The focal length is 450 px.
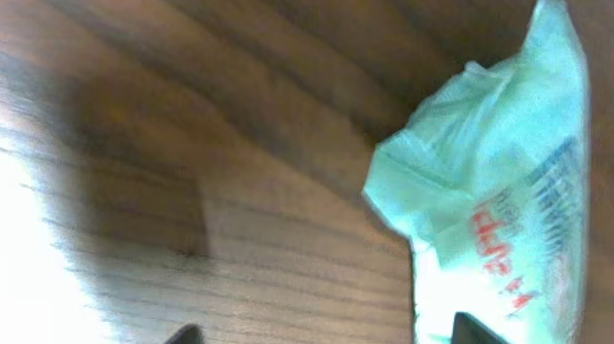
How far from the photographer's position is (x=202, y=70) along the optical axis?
10.2 centimetres

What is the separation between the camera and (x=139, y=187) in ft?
0.335

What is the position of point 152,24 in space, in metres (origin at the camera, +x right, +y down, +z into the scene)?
(-0.032, -0.031, 0.095)

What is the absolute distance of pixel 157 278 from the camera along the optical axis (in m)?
0.109

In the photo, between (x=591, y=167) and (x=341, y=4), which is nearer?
(x=341, y=4)

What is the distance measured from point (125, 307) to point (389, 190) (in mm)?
72

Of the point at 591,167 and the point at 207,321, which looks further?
the point at 591,167

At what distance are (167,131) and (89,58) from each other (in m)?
0.021

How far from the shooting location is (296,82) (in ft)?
0.366

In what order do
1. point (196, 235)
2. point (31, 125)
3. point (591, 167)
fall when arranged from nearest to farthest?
1. point (31, 125)
2. point (196, 235)
3. point (591, 167)

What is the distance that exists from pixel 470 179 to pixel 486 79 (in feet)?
0.095

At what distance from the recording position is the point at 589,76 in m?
0.156

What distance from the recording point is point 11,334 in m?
0.099

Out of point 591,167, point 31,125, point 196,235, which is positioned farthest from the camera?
point 591,167

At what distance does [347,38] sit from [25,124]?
0.074 meters

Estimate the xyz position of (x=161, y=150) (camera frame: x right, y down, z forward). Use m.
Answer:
(-0.033, -0.005, 0.102)

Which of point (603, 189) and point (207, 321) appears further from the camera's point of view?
point (603, 189)

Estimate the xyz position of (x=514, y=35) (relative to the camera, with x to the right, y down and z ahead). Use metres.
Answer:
(0.063, -0.042, 0.137)

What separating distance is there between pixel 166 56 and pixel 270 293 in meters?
0.067

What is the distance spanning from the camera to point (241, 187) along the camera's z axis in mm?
112

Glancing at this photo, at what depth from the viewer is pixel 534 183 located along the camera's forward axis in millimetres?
113

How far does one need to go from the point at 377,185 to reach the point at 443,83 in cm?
3.6

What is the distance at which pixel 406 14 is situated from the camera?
0.119 metres
